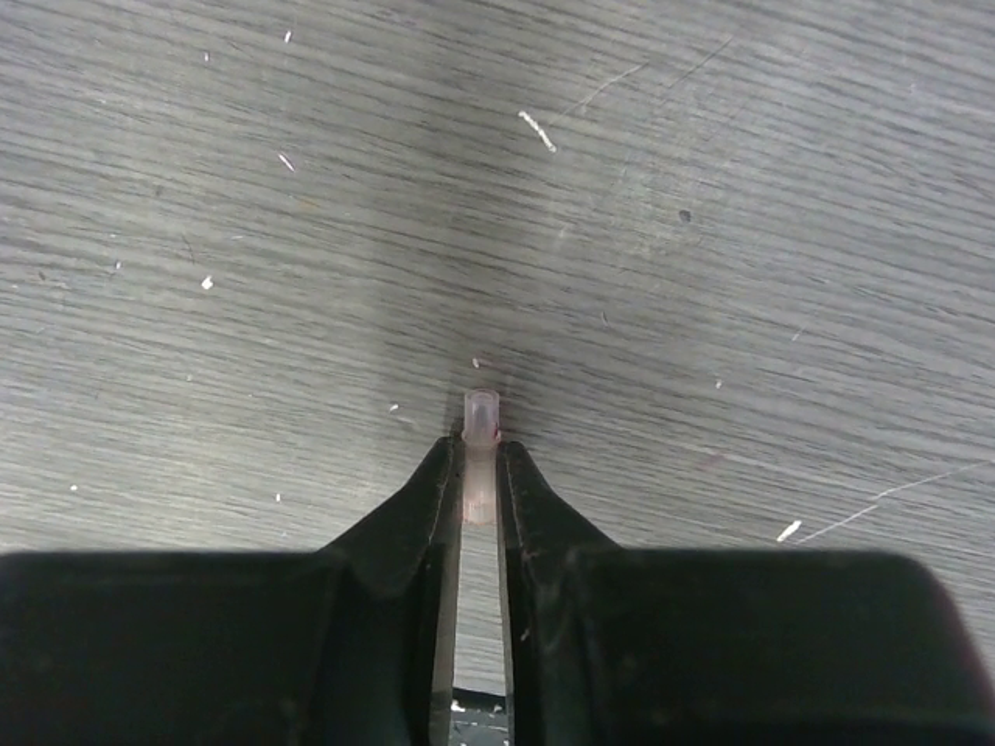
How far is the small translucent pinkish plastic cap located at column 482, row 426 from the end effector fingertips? 0.7 centimeters
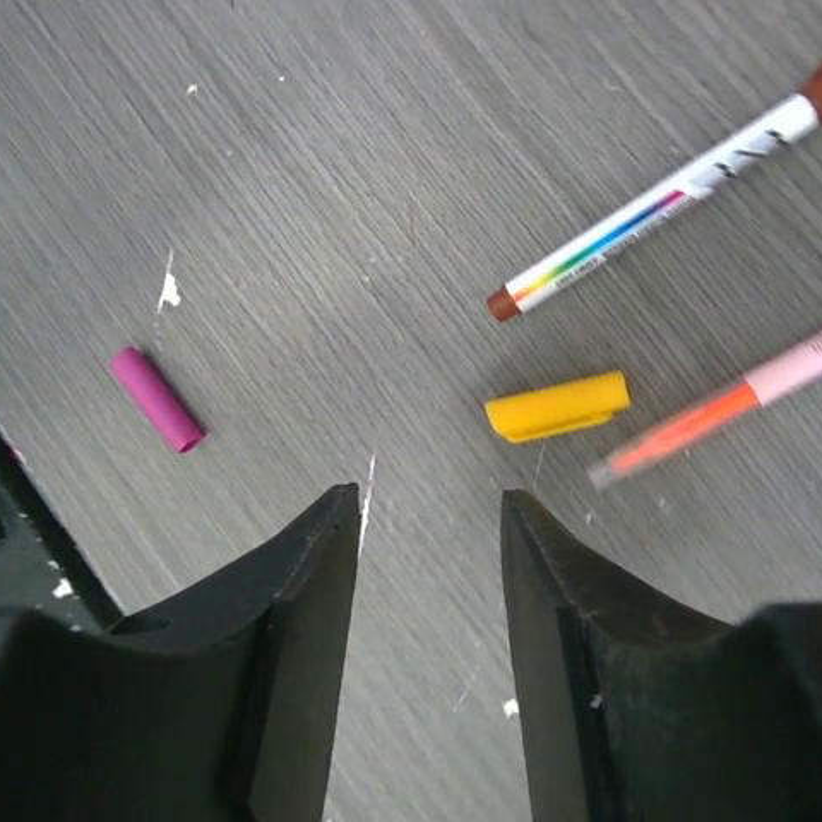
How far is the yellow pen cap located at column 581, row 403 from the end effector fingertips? 7.0 centimeters
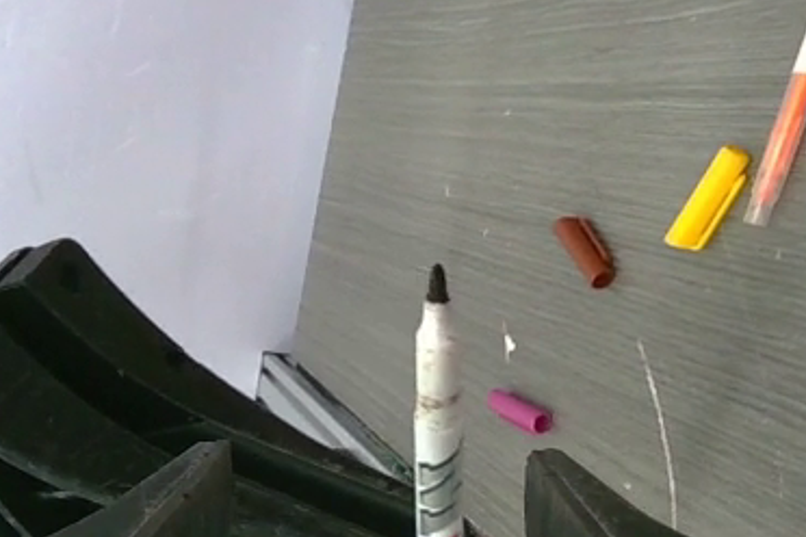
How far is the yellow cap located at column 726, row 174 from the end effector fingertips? 22.1 centimeters
